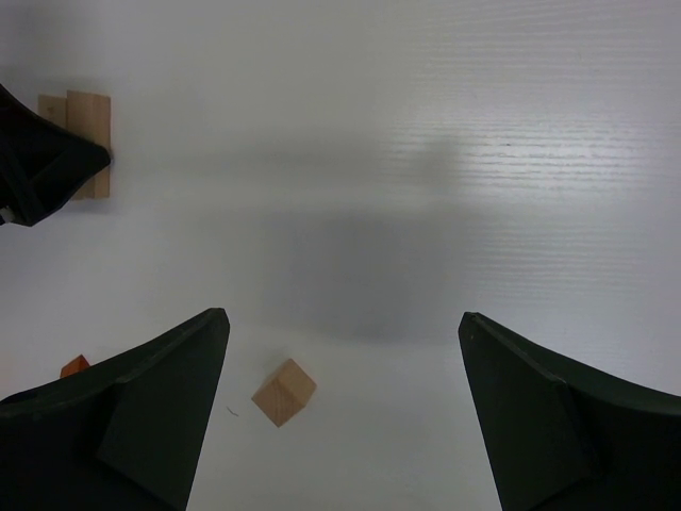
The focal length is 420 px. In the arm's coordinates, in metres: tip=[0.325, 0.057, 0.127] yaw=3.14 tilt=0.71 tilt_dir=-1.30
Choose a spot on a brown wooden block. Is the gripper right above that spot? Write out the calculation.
Brown wooden block: pixel (287, 391)
Where the gripper would land: (390, 256)
Gap right in the picture ≈ -0.067 m
Gap up in the picture ≈ -0.093 m
Picture right, in the arm's axes = (cos(yaw), sin(yaw)) = (cos(3.14), sin(3.14)) = (-1.000, 0.002)
Picture up, in the arm's axes = (-sin(yaw), cos(yaw)) = (-0.002, -1.000)
Move = gap right * picture right + gap up * picture up = -0.067 * (-1.000, 0.002) + (-0.093) * (-0.002, -1.000) = (0.067, 0.093) m
Target = tip + move = (0.325, 0.057) + (0.067, 0.093) = (0.392, 0.150) m
Distance to move = sqrt(0.067^2 + 0.093^2) = 0.115 m
Lined up (within 0.02 m)? 0.115 >= 0.02, so no
